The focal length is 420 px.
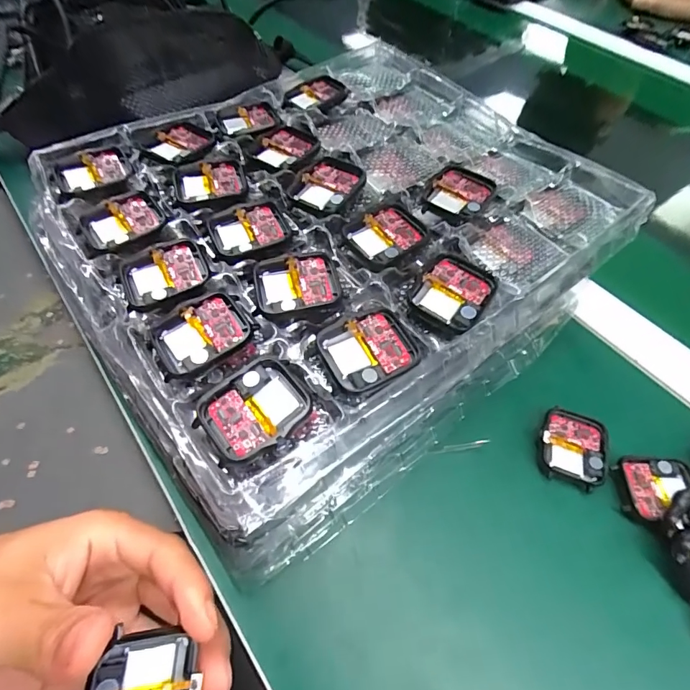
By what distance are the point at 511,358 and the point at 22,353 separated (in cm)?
123.6

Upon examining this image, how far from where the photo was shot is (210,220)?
242 millimetres

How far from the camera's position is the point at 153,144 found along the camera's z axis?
28.2cm

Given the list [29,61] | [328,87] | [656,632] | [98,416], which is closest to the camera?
[656,632]

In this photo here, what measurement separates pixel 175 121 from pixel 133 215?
95 mm

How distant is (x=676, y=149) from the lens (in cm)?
92.7

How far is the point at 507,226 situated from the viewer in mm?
255

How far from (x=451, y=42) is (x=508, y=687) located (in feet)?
3.063

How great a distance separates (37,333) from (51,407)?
246 millimetres

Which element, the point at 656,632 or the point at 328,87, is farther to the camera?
the point at 328,87

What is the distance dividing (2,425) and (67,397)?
0.503 feet

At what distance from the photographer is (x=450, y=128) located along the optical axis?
315 mm

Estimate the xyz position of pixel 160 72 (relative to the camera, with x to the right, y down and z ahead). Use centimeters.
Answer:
(-16.7, -24.6, 37.9)

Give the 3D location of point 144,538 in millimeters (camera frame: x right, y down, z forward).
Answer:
(-90, 86, 187)

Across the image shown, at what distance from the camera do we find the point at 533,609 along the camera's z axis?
8.82 inches

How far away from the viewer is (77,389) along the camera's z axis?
3.318 feet

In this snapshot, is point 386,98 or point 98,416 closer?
point 386,98

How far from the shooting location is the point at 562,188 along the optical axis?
10.78 inches

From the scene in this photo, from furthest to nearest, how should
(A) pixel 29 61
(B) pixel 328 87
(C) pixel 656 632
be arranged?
(A) pixel 29 61, (B) pixel 328 87, (C) pixel 656 632

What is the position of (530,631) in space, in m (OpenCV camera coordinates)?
(0.096, 0.149, 0.218)

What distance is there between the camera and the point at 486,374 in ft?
0.860

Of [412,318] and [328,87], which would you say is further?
[328,87]

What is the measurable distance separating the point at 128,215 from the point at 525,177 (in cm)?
25.9
